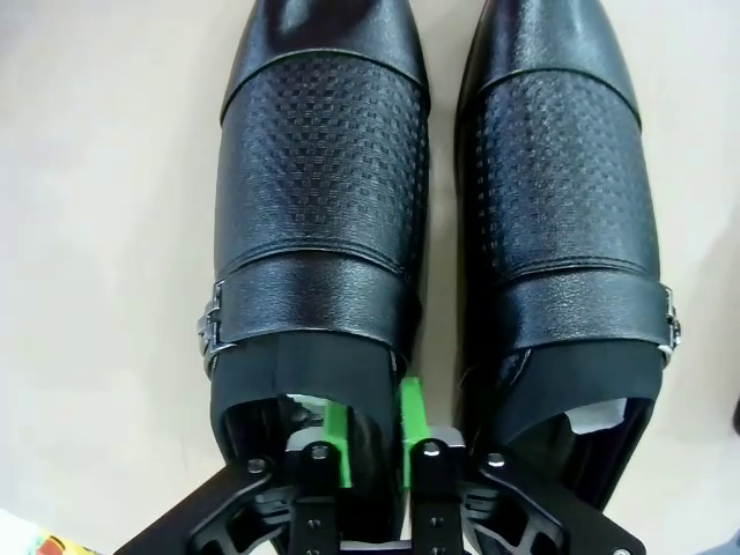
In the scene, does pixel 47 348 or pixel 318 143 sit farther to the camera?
pixel 47 348

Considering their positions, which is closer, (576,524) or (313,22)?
(576,524)

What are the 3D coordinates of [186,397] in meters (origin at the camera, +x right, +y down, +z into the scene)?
(-0.106, 0.064, 0.222)

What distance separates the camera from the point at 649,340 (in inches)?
4.24

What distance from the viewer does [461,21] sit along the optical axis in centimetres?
16.3

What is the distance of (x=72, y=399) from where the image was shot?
0.751 feet

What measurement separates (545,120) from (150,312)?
0.209 m

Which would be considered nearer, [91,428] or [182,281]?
[182,281]

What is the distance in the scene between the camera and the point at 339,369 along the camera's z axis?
10.7 centimetres

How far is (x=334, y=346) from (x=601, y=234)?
8.9 cm

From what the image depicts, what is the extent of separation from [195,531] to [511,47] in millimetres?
176

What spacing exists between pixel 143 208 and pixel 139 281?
0.040 meters

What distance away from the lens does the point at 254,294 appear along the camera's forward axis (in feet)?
0.374

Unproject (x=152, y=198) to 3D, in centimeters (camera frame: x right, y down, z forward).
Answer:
(-11.1, -4.4, 19.1)

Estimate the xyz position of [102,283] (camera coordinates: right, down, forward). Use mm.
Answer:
(-151, -1, 205)

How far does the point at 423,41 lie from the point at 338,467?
174 mm

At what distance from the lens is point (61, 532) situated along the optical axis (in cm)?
27.9

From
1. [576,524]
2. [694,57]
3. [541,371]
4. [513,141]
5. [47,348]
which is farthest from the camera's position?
[47,348]

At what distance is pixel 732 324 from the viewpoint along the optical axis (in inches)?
7.82

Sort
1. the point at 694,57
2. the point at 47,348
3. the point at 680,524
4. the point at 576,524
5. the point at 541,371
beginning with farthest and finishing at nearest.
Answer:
the point at 680,524
the point at 47,348
the point at 694,57
the point at 541,371
the point at 576,524

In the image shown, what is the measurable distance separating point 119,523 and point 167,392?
16.4 centimetres

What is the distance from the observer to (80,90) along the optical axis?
17.4 cm

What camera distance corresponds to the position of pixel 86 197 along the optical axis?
0.191m
